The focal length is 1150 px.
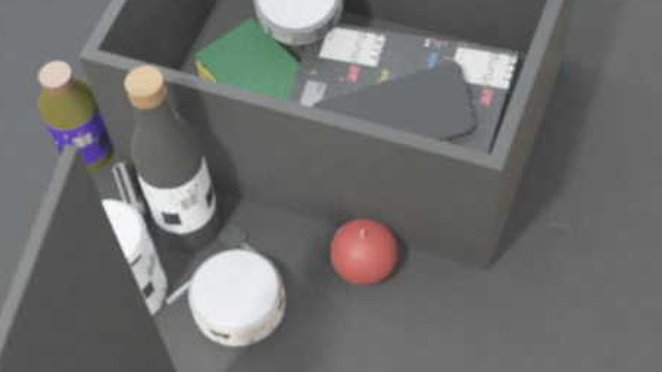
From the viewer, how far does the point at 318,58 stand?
1.134 m

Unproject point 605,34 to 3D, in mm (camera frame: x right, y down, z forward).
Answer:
(277, -153, 1196)

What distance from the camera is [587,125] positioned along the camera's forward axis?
3.737 ft

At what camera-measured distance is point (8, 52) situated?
2.333 meters

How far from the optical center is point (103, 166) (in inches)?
45.13

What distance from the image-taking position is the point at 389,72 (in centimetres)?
110.9

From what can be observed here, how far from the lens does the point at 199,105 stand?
0.999 metres

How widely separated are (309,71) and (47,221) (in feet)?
1.817

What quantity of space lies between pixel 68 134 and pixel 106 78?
0.312 feet

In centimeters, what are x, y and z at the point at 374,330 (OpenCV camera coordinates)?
(3.9, 13.0, 103.5)

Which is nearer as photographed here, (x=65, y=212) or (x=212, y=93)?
(x=65, y=212)

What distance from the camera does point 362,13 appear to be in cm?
122.3

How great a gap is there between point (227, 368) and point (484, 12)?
0.434 metres

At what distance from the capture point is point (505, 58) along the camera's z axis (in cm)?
108.6

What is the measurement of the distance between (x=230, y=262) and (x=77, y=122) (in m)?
0.200
